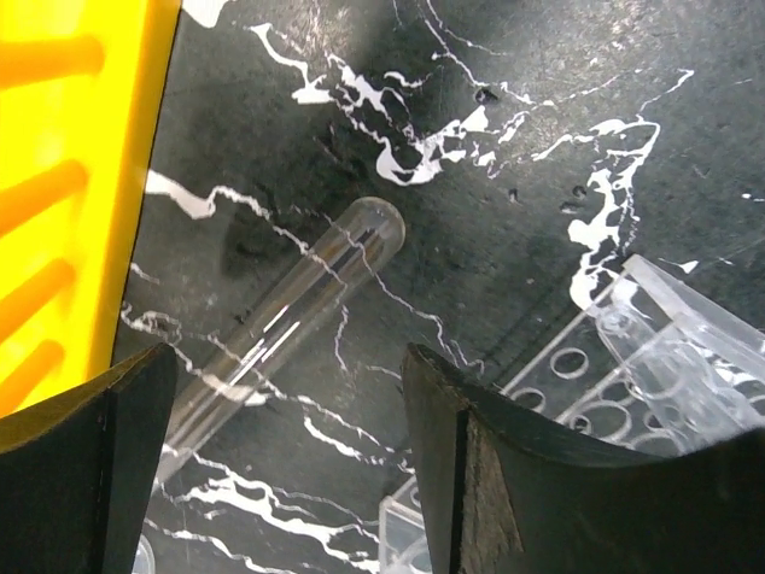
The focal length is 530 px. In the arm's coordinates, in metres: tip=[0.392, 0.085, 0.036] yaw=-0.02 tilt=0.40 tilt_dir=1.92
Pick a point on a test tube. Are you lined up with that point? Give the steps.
Test tube: at (285, 320)
Spot straight below the gripper: (299, 313)
Offset right in the picture ≈ -0.005 m
Offset up in the picture ≈ -0.002 m
Picture right, in the arm's axes = (cos(yaw), sin(yaw)) = (cos(-0.02), sin(-0.02)) = (1.000, -0.020)
Picture up, in the arm's axes = (-sin(yaw), cos(yaw)) = (0.020, 1.000)
Move = offset right × picture right + offset up × picture up = -0.005 × (1.000, -0.020) + (-0.002) × (0.020, 1.000) = (-0.005, -0.002) m
Target = tip + move = (0.392, 0.085) + (-0.005, -0.002) = (0.387, 0.083) m
Length of the move = √((-0.005)² + (-0.002)²) = 0.005 m
Lined up (within 0.02 m)? 0.005 < 0.02, so yes
